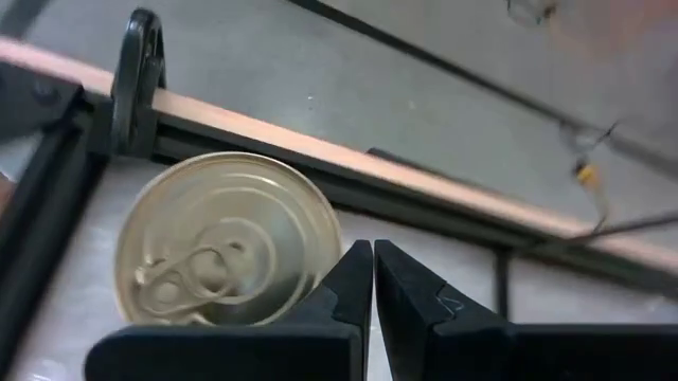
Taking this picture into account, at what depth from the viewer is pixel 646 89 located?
1.905m

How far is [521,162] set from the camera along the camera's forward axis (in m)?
1.369

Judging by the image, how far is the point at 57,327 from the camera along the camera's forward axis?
0.462 feet

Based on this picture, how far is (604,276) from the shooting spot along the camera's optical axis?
0.836 feet

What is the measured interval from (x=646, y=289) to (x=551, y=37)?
1873 mm

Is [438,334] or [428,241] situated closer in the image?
[438,334]

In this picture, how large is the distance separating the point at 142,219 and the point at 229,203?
0.031 meters

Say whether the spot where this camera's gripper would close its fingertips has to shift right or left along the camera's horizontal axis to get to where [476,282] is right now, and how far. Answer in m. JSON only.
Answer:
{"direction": "right", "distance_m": 0.076}

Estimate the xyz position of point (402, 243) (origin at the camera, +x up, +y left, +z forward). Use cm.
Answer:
(-3.0, -3.7, 21.0)

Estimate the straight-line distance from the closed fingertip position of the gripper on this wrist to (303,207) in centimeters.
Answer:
4.9

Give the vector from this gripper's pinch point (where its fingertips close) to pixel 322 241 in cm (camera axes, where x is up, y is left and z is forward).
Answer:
(-0.1, 1.8, 3.7)

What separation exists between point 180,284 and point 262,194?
4.6 cm

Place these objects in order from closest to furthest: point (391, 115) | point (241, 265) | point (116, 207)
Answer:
point (241, 265) → point (116, 207) → point (391, 115)

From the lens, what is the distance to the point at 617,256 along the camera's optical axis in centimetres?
25.1

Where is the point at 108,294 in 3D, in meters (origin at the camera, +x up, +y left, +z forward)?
(-0.045, 0.104, 0.151)

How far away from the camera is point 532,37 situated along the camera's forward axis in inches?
65.16

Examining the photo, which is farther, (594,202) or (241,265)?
(594,202)

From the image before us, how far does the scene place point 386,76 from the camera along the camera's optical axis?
4.130 ft

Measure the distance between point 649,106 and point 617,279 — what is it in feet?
7.412

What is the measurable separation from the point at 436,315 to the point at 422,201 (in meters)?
0.155

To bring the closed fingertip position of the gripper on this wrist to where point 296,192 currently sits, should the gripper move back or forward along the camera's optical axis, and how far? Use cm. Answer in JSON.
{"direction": "forward", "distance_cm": 4.0}

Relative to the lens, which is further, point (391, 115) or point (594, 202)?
point (594, 202)

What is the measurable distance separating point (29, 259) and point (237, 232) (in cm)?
8.4

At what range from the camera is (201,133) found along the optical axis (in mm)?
180

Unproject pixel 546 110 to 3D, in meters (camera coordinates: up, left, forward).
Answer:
(0.375, -0.915, 1.527)

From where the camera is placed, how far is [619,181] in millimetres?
1581

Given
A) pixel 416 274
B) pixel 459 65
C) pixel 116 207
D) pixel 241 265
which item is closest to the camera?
pixel 416 274
